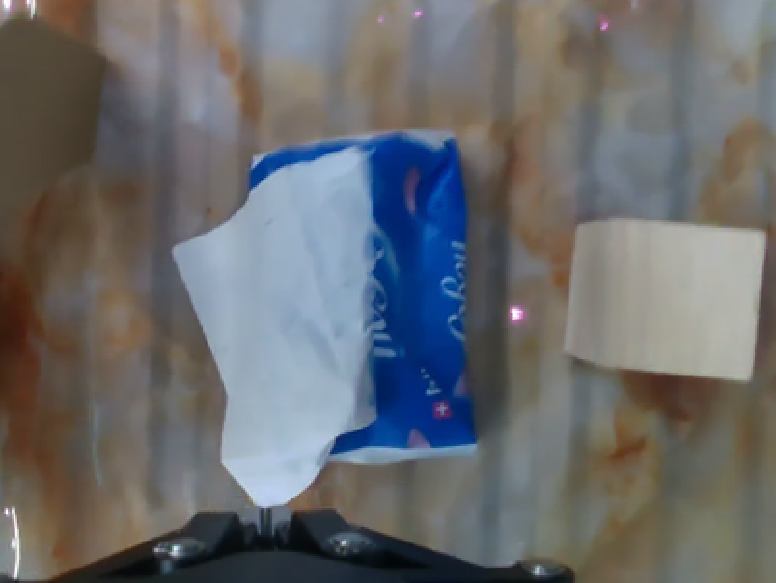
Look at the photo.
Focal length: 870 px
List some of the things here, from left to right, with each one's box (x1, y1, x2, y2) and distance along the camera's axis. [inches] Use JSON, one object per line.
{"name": "blue tissue pack", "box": [249, 131, 477, 463], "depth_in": 14.3}
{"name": "wooden block", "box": [564, 220, 766, 380], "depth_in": 13.8}

